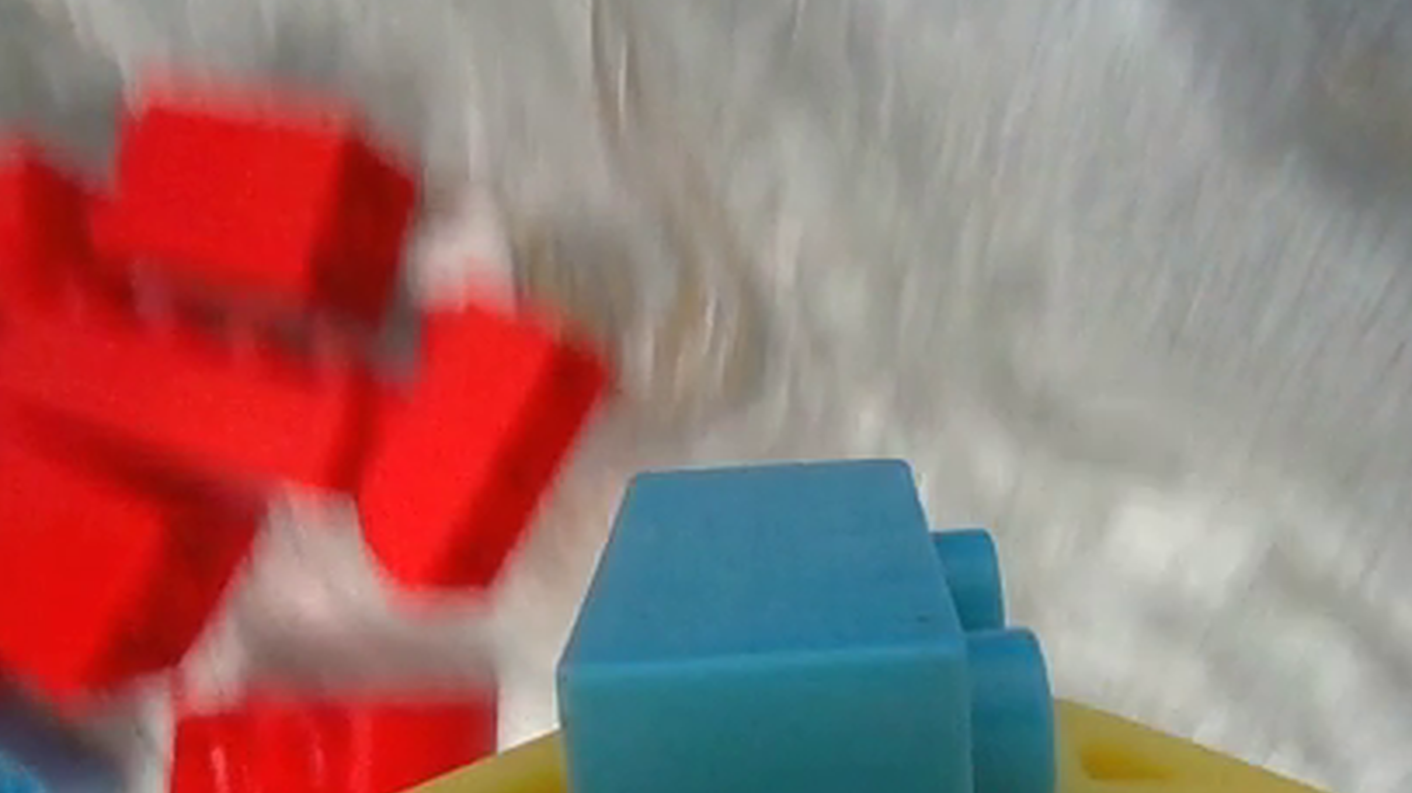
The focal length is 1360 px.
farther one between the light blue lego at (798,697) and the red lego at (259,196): red lego
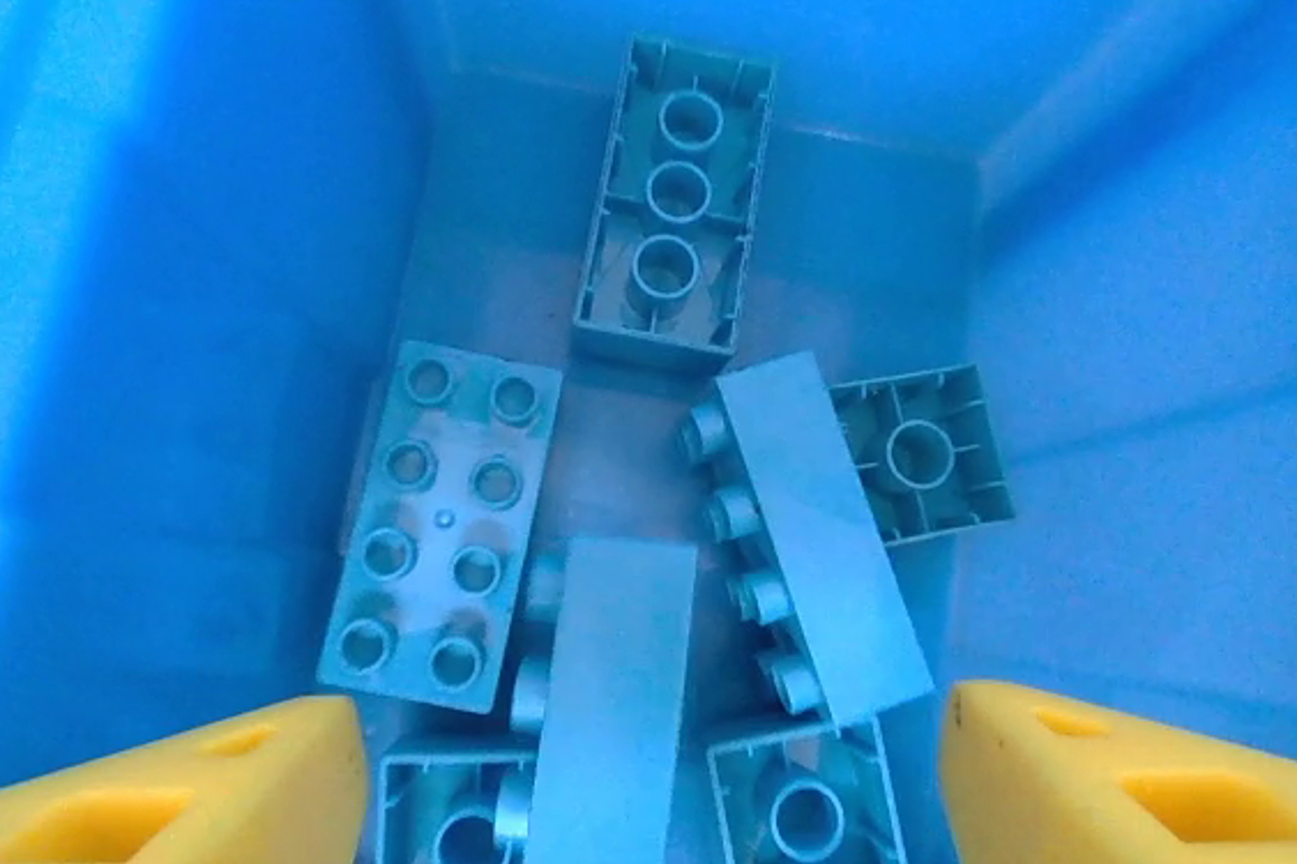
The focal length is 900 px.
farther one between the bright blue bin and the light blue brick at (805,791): light blue brick
